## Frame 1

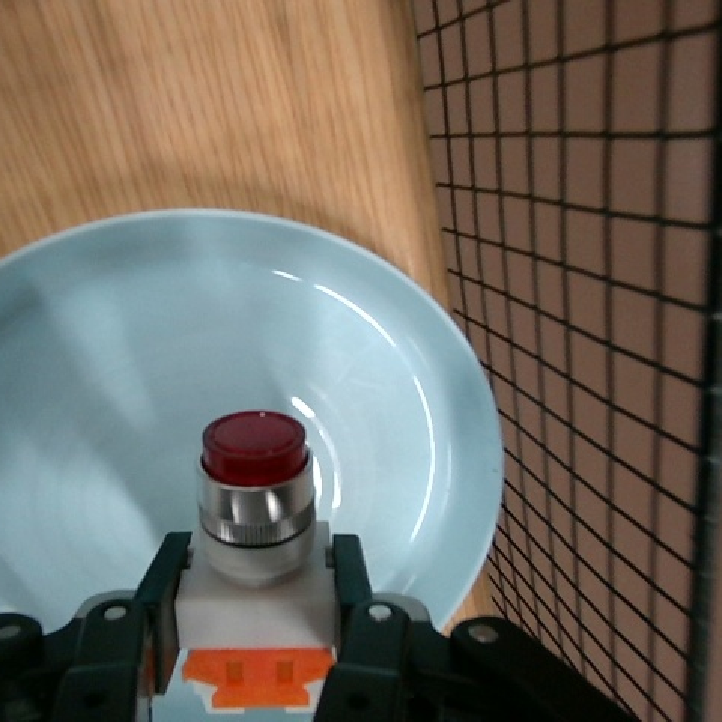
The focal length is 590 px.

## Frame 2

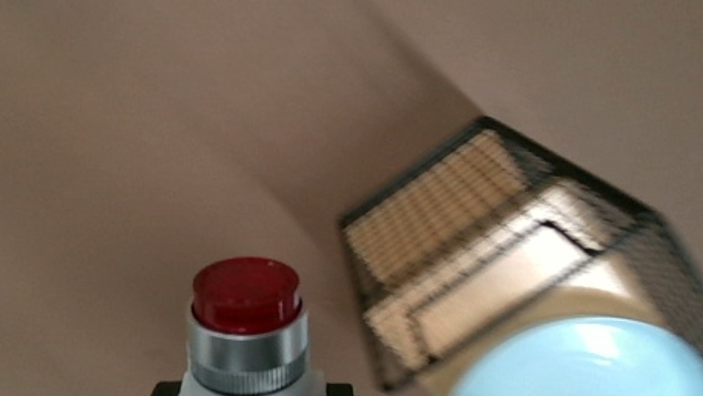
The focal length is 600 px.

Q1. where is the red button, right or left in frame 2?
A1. Left

